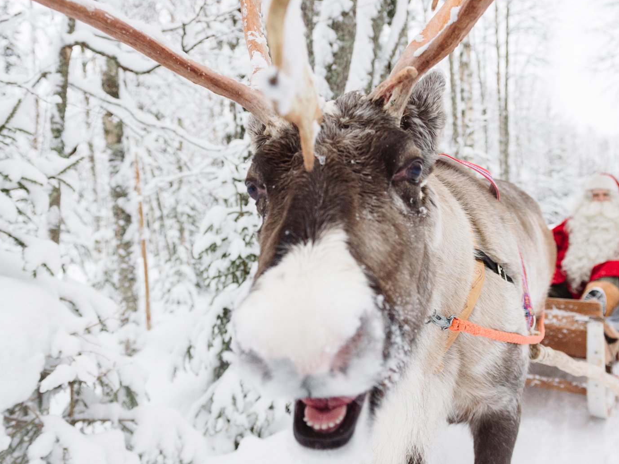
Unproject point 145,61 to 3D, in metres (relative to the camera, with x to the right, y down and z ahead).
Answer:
(-1.50, -1.58, 3.71)

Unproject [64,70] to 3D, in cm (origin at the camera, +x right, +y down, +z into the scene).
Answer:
(-225, -151, 382)

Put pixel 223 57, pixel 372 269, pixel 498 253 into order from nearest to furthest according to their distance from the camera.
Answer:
pixel 372 269, pixel 498 253, pixel 223 57

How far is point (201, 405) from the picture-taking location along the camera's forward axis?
4.55 m

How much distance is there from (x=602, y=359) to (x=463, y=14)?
275 centimetres

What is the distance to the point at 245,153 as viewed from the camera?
14.1 ft

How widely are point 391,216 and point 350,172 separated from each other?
21 centimetres

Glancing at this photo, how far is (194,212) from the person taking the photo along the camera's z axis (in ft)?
55.2

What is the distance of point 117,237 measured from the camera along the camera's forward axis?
26.0ft

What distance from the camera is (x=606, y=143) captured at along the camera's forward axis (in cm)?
6298

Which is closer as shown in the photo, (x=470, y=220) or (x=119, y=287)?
(x=470, y=220)

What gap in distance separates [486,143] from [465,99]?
7.94m

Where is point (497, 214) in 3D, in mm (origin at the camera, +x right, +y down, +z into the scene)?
(1240, -114, 2430)

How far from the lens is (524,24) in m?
12.6

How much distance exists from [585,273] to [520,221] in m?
1.94

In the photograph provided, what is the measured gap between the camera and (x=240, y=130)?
482 centimetres

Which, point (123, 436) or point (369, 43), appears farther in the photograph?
point (369, 43)

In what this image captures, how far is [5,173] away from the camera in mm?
2626

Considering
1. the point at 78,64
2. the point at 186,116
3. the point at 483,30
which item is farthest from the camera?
the point at 186,116

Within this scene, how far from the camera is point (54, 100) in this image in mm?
3076

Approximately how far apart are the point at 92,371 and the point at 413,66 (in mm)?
2593

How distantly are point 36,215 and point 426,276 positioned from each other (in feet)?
9.02

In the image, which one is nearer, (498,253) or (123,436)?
(498,253)
